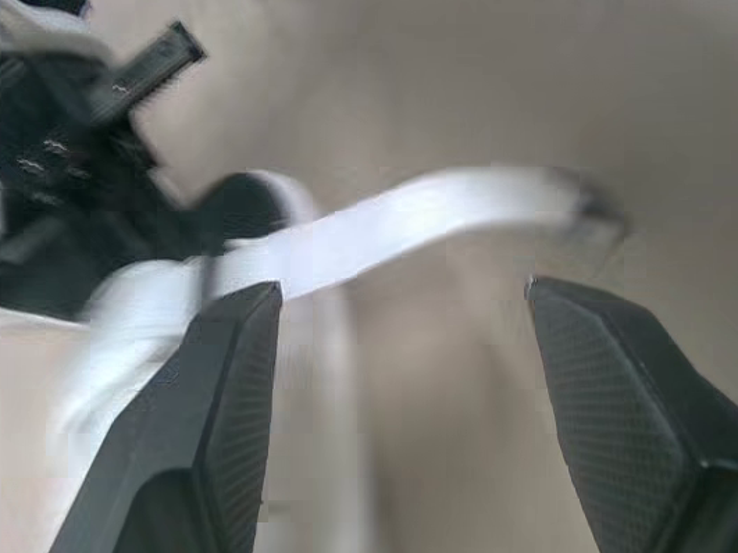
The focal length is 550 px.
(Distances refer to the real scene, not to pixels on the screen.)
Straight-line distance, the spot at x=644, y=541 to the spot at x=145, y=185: 0.18 m.
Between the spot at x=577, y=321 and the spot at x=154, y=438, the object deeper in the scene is the spot at x=577, y=321.
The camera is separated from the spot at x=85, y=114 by 0.17 m.
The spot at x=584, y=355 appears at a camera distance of 0.08 m.
